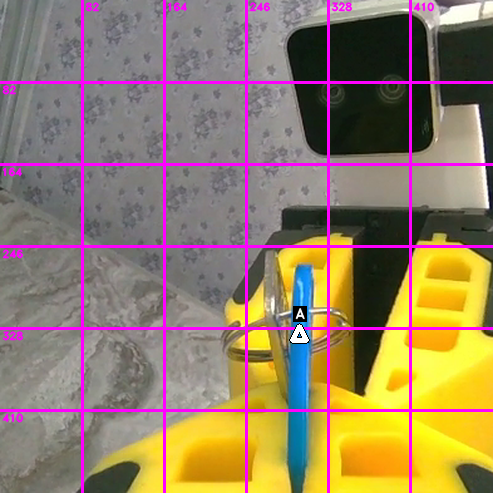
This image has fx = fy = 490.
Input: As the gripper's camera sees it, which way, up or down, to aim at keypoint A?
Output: Up
